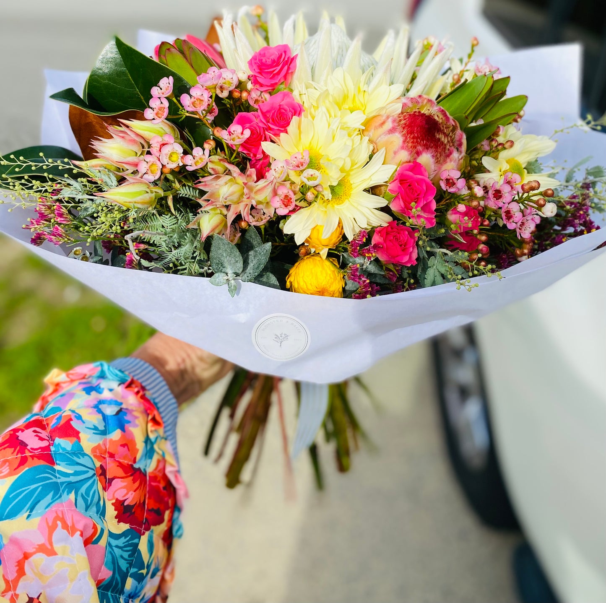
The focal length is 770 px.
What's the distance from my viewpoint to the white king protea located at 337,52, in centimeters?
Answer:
55.4
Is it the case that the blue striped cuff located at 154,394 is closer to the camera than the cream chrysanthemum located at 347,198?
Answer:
no
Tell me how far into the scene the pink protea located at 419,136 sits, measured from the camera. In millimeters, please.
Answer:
512
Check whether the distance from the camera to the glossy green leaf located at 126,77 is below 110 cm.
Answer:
yes
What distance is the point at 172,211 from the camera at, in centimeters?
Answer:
52.8
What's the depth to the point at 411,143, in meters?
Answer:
0.512
